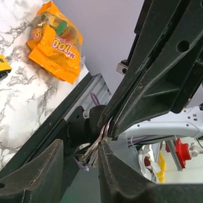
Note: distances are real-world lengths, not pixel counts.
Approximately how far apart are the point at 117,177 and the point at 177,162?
4.857ft

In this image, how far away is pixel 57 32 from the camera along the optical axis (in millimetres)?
546

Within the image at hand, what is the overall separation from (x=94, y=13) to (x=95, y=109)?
35.3 centimetres

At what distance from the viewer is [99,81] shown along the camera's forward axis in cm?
80.9

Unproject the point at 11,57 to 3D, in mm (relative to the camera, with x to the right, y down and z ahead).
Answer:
(-196, -97, 480)

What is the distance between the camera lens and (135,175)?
87 mm

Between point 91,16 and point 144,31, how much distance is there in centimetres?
58.6

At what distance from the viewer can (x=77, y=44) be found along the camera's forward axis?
23.13 inches

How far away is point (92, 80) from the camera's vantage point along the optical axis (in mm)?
770

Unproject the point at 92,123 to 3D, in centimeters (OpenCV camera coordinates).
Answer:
(-2.0, 5.1, 50.0)

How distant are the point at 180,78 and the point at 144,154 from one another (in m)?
0.764

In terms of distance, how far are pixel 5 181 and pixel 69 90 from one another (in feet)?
1.848

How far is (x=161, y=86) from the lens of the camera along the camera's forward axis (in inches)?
7.40

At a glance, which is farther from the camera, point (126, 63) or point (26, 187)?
point (126, 63)

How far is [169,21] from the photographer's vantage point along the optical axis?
169 millimetres

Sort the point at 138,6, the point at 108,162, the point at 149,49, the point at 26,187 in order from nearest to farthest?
1. the point at 26,187
2. the point at 108,162
3. the point at 149,49
4. the point at 138,6

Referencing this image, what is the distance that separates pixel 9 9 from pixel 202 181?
2.683 m

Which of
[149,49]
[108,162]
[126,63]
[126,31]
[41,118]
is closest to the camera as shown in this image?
[108,162]

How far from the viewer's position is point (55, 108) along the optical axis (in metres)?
0.561

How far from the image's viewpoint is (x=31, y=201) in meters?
0.059

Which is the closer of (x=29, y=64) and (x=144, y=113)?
(x=144, y=113)

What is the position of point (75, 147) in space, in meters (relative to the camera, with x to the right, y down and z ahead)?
(-0.069, 0.120, 0.567)

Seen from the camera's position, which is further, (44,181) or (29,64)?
(29,64)
